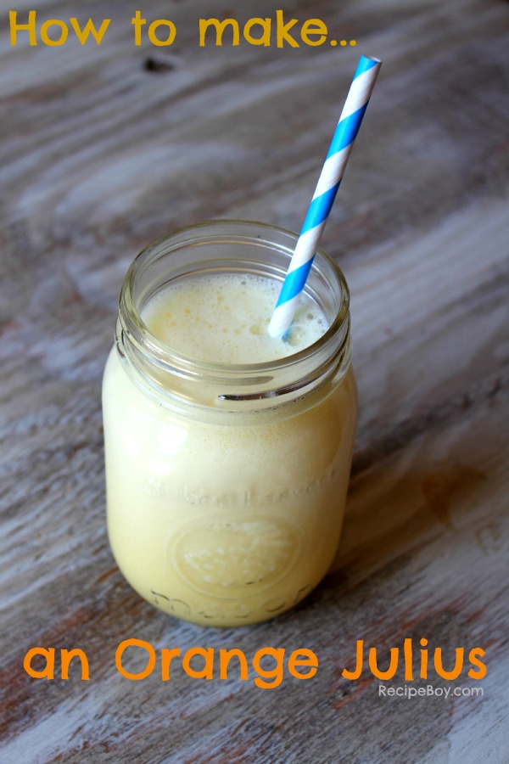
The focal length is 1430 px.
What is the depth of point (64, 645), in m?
0.490
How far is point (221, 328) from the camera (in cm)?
45.7
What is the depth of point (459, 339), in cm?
59.6
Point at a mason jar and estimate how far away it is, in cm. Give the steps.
Location: (225, 441)
Edges: (225, 625), (228, 221)
Apparent size = sqrt((228 - 225)^2 + (625 - 221)^2) = 404 px
Real size ≈ 12.8 cm
Distance from the camera = focal length * real size / apparent size = 1430 * 12.8 / 404 = 45.3 cm
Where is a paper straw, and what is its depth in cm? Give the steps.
Location: (325, 193)
Edges: (274, 336), (371, 58)
Apparent size = sqrt((371 - 274)^2 + (336 - 58)^2) = 294 px
Real size ≈ 8.6 cm
Distance from the camera = focal length * real size / apparent size = 1430 * 8.6 / 294 = 41.8 cm
